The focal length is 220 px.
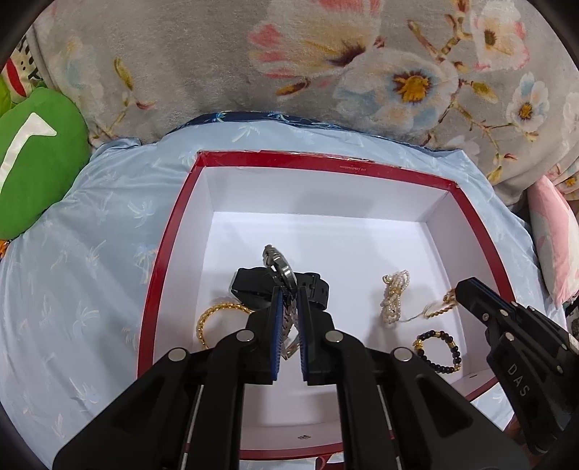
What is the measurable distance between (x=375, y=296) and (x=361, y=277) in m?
0.028

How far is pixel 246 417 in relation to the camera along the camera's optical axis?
0.466 ft

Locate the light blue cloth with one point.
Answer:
[91,253]

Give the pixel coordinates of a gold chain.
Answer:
(440, 307)

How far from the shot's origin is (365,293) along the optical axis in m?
0.229

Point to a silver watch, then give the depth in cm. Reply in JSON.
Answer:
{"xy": [280, 266], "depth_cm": 13.2}

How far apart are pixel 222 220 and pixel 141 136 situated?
11.35 inches

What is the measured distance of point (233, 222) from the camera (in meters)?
0.266

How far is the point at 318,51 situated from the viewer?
0.233m

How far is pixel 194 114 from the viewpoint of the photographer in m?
0.329

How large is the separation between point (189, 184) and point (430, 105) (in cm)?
40.5

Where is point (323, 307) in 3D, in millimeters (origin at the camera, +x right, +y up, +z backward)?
(31, -66, -194)

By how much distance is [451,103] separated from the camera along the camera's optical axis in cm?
27.5

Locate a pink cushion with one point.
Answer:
(554,235)

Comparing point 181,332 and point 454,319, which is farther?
point 454,319

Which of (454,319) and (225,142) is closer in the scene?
(454,319)

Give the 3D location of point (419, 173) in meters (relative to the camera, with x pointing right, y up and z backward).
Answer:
(0.159, 0.075, -0.232)

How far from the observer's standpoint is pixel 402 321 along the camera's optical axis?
212 millimetres

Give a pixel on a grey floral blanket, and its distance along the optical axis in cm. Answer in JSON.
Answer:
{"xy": [290, 54], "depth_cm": 24.0}

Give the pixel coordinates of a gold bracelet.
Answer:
(214, 315)

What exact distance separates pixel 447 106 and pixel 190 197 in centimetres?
44.5

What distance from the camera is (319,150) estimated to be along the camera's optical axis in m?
0.303

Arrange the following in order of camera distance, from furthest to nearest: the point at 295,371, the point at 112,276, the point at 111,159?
the point at 111,159, the point at 112,276, the point at 295,371
